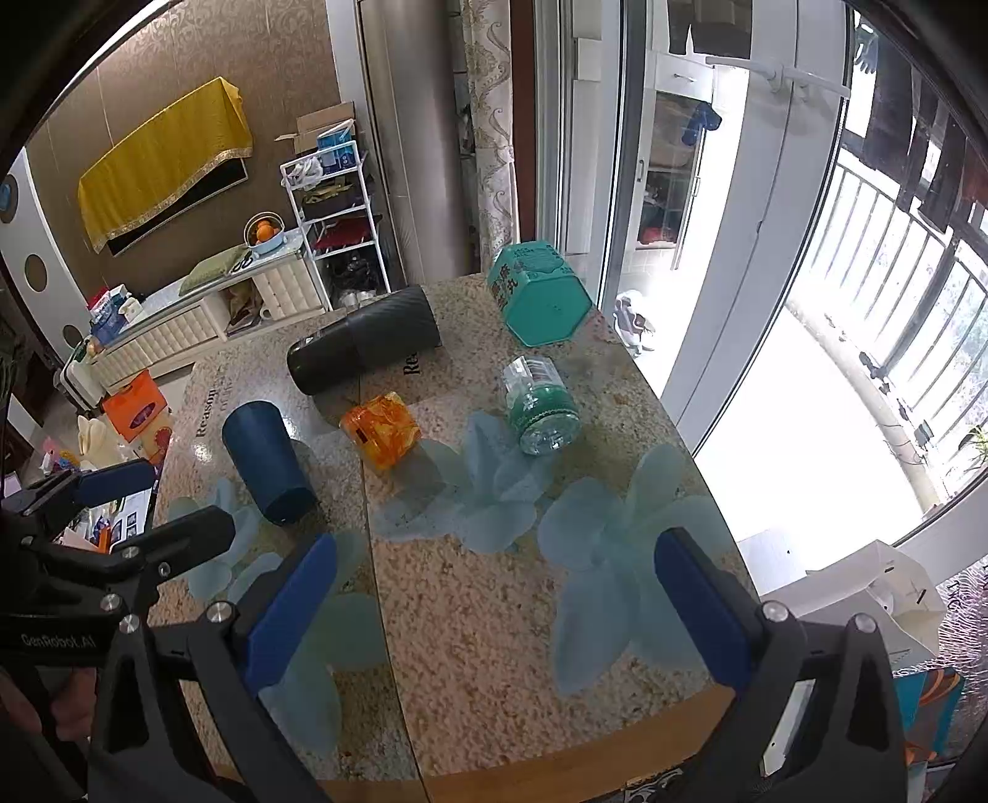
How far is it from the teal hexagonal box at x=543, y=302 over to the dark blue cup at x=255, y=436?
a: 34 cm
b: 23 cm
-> a
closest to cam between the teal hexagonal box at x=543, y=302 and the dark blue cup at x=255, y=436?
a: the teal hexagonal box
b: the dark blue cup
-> b
